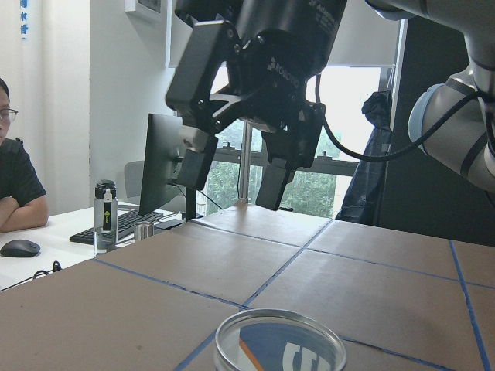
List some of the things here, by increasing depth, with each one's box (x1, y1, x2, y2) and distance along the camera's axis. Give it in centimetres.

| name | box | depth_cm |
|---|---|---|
| black computer mouse | [0, 240, 40, 257] | 105.8 |
| clear water bottle | [94, 179, 118, 255] | 106.2 |
| silver metal cup | [134, 221, 154, 241] | 107.1 |
| black computer monitor | [138, 114, 186, 215] | 119.4 |
| black keyboard | [70, 210, 163, 245] | 139.8 |

